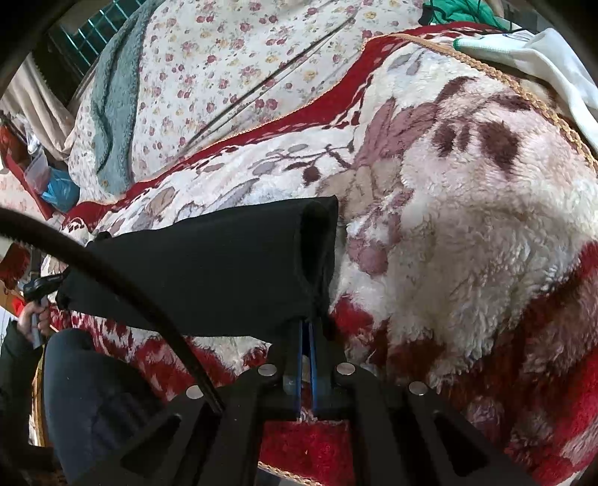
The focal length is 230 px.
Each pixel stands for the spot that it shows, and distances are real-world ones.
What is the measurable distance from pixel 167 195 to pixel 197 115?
10.18 inches

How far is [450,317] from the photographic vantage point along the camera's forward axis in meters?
0.067

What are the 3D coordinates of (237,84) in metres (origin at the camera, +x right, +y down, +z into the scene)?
(-0.133, -0.381, 0.362)

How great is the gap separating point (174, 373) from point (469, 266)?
0.652 ft

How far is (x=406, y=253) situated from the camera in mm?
101

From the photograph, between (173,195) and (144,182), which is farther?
(144,182)

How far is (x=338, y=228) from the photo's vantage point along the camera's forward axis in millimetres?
168

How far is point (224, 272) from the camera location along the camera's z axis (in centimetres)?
13.6

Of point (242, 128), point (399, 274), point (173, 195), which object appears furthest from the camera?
point (242, 128)

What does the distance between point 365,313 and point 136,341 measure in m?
0.217

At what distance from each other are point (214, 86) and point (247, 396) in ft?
1.867

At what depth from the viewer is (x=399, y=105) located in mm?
140

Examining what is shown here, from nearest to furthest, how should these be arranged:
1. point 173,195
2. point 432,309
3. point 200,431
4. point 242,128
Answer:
point 200,431 < point 432,309 < point 173,195 < point 242,128

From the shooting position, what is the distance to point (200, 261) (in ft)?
0.467

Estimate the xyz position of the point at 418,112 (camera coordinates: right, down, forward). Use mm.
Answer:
(77, -100, 112)

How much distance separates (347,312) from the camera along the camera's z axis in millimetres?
118

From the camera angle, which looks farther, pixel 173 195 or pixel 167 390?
pixel 173 195

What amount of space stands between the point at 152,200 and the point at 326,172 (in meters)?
0.304

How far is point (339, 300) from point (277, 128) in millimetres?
358

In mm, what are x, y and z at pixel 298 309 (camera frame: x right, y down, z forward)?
(-1, 24, 122)

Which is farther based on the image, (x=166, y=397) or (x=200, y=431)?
(x=166, y=397)

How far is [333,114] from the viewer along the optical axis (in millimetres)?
305

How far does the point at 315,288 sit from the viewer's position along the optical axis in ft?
0.409
